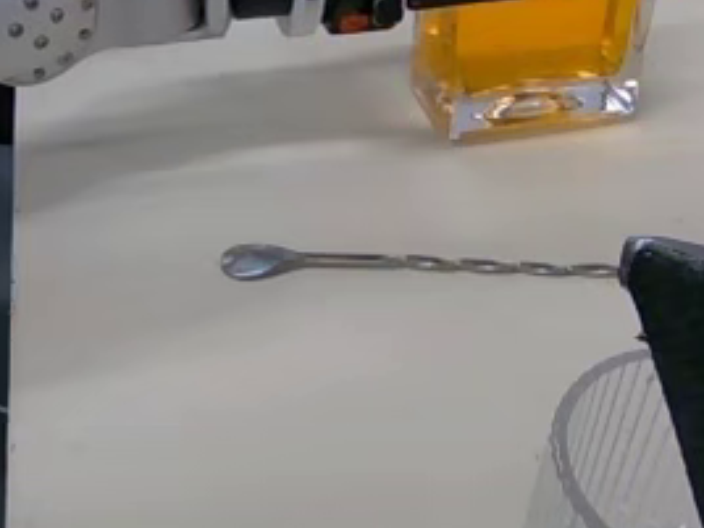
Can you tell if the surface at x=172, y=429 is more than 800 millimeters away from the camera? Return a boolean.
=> false
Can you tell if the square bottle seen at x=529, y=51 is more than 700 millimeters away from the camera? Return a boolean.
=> false
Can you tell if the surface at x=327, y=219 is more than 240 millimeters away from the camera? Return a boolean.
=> true
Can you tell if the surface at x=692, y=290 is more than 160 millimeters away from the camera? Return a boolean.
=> false
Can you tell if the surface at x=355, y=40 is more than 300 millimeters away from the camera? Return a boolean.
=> true
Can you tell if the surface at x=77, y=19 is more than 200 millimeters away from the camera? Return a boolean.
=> true
